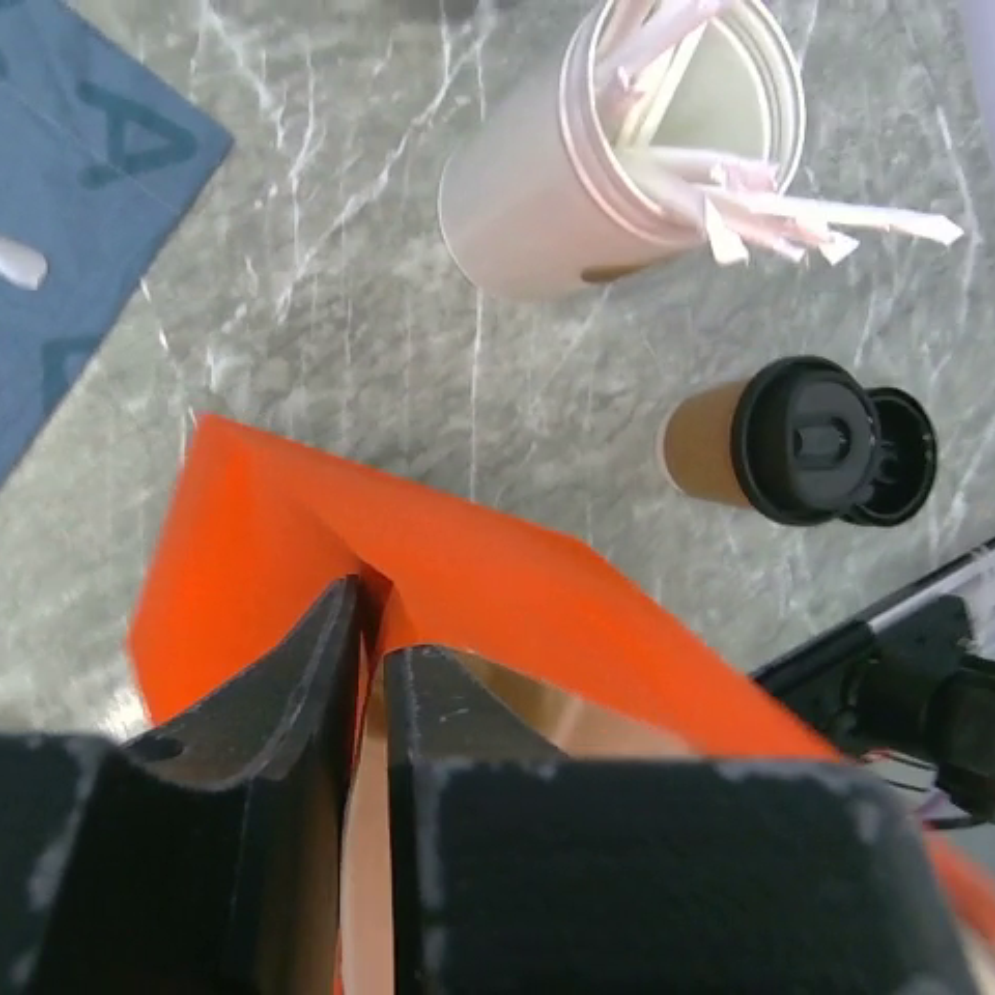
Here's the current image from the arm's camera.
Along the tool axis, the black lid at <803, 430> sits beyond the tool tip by 20.7 centimeters.
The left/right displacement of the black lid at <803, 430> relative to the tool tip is 20.3 centimeters to the right.
